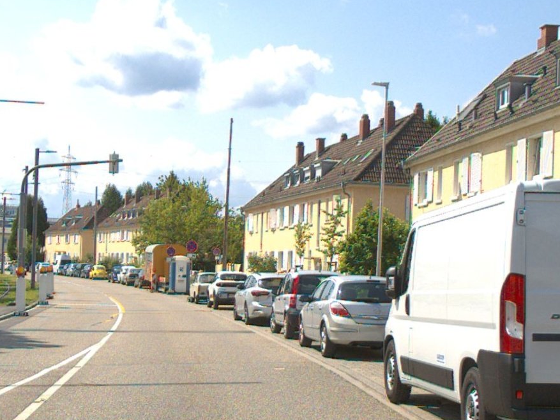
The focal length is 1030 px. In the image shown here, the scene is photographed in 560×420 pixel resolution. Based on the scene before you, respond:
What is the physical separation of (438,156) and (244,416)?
3377 cm

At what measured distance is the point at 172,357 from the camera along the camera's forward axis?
17.4 m

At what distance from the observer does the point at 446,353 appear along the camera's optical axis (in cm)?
1001

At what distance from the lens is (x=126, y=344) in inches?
794

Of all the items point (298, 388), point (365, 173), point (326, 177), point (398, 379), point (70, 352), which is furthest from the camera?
point (326, 177)

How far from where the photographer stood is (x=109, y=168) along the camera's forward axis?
1638 inches

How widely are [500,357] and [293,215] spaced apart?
206ft

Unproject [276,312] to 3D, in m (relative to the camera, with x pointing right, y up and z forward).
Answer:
(-0.10, -2.47, 26.03)

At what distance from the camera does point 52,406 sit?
1074 centimetres

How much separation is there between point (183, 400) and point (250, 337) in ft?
37.4

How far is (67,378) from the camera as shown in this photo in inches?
535

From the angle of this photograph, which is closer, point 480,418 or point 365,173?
point 480,418

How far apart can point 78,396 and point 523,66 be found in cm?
3418

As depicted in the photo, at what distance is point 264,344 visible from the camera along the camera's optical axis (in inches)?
822

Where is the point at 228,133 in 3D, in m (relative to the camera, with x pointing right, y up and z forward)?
(-3.36, 4.75, 68.08)

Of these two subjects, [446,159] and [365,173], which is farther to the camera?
[365,173]

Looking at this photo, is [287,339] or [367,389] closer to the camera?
[367,389]

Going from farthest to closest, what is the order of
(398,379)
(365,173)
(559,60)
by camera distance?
(365,173) > (559,60) > (398,379)

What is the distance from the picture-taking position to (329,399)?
39.3 ft

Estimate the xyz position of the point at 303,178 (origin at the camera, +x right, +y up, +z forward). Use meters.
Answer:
(1.60, 2.04, 71.29)

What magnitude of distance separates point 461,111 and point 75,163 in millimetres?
17198

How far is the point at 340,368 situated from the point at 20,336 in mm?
9273

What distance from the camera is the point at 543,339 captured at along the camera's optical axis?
827cm
